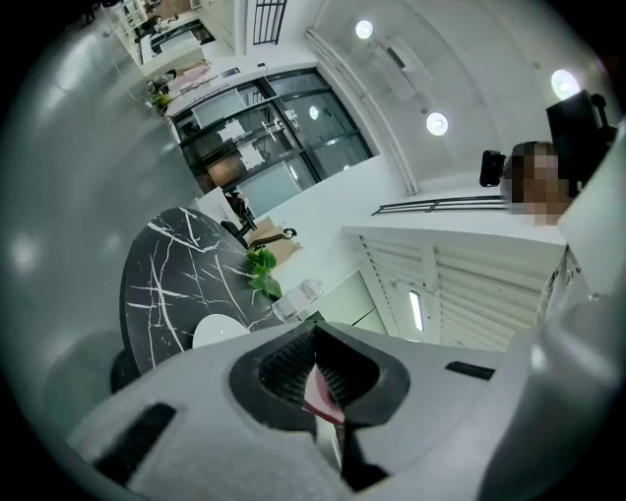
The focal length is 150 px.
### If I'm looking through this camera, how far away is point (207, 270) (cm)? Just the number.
26.3

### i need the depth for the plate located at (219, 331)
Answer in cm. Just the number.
17.8

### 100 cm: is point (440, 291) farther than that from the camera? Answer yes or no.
yes

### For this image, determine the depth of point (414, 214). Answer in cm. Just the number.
215.3

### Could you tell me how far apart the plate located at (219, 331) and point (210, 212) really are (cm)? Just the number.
285.6

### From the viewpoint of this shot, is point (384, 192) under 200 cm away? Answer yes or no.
no

